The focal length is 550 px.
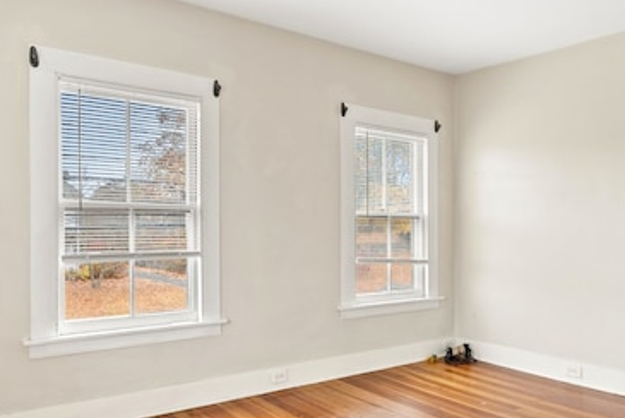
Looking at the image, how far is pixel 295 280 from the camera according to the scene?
4291 millimetres

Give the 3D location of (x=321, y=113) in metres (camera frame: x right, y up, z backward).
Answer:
(0.06, 0.76, -4.52)

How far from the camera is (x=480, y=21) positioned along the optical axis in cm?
419

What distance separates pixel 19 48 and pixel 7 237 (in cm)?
107

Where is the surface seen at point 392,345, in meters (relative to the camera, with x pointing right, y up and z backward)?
(0.72, -1.24, -4.95)

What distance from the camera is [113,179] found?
3.41 metres

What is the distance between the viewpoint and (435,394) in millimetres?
4130

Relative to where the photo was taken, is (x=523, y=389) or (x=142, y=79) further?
(x=523, y=389)

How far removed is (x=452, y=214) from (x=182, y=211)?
9.63ft

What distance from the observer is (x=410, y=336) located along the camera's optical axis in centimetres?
510

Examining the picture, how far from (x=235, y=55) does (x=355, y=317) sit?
232 cm

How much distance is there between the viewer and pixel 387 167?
5.06m

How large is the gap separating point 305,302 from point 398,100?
6.74 ft

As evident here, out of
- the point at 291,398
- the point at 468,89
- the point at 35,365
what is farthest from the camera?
the point at 468,89

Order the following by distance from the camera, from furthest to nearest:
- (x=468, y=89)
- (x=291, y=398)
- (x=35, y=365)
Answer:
1. (x=468, y=89)
2. (x=291, y=398)
3. (x=35, y=365)

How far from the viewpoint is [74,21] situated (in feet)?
10.9

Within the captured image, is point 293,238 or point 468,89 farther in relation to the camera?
point 468,89

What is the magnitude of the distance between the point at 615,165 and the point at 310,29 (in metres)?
2.59

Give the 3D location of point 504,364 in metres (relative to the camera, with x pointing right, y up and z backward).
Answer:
(1.74, -1.42, -5.03)

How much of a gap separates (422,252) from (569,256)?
1266 mm

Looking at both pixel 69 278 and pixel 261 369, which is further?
pixel 261 369

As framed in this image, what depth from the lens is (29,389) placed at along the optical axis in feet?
9.99

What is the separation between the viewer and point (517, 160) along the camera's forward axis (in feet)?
16.5
